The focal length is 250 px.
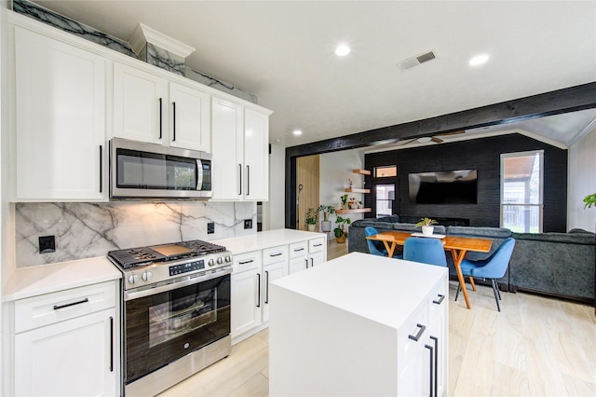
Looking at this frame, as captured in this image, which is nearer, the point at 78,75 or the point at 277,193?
the point at 78,75

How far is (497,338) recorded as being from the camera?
8.13ft

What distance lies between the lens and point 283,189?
245 inches

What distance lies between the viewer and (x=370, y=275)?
150cm

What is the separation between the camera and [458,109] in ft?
11.8

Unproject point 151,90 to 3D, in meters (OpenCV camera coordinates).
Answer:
(-1.17, -0.86, 1.99)

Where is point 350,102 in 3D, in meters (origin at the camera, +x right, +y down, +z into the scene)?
(0.72, -1.30, 3.40)

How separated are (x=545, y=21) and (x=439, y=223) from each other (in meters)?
6.12

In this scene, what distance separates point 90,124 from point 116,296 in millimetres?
1172

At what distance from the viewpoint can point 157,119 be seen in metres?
2.02

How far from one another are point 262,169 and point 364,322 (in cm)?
221

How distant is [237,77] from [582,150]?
19.9ft

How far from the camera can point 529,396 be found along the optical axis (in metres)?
1.77

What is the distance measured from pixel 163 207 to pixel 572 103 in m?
4.58

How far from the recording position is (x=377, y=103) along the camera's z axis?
3418mm

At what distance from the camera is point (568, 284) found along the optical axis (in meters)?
3.22

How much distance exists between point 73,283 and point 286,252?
1.77 metres

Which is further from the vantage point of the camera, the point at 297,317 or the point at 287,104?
the point at 287,104

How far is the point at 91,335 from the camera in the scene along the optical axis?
1.51 m

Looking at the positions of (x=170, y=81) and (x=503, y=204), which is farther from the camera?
(x=503, y=204)

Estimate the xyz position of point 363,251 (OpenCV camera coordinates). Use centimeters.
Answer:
(132, 106, 501)

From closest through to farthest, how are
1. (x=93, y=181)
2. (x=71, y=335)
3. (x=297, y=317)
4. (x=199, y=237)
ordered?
(x=297, y=317) < (x=71, y=335) < (x=93, y=181) < (x=199, y=237)

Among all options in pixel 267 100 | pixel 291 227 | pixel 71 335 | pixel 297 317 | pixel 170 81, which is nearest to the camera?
pixel 297 317
